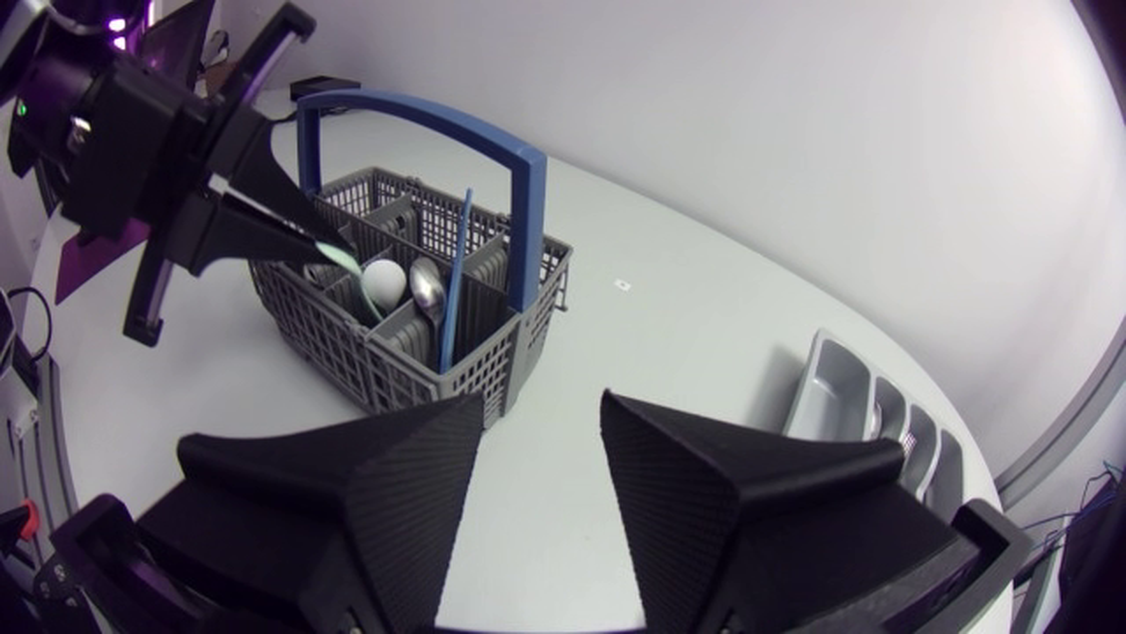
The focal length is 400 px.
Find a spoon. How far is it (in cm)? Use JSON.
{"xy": [428, 289], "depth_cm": 23.4}
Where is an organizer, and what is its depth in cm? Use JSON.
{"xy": [393, 213], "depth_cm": 32.3}
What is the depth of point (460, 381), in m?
0.203
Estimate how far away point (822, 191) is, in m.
0.502
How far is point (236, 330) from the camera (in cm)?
30.9
